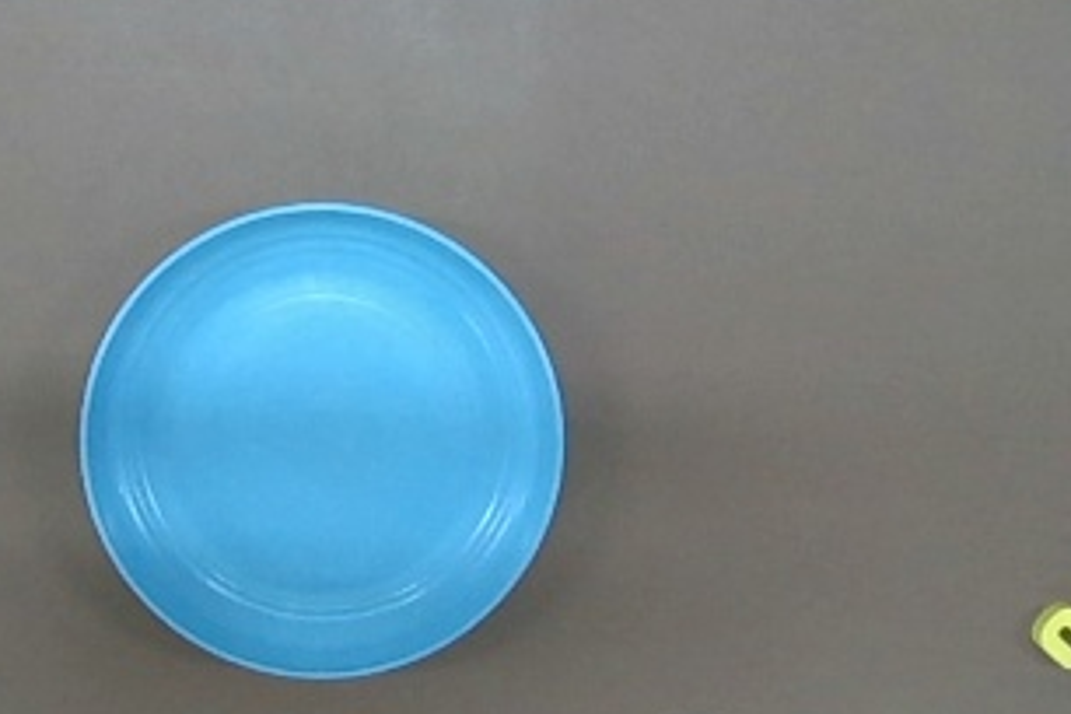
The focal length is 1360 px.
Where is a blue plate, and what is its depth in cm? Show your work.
Position in the image: (323, 393)
Edges: (82, 441), (561, 441)
Size in pixels = 561 - 82 = 479 px
Physical size ~ 19.7 cm
Depth = focal length * physical size / size in pixels = 1360 * 19.7 / 479 = 55.9 cm
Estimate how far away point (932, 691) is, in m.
0.592
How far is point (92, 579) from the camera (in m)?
0.581
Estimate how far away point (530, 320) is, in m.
0.577
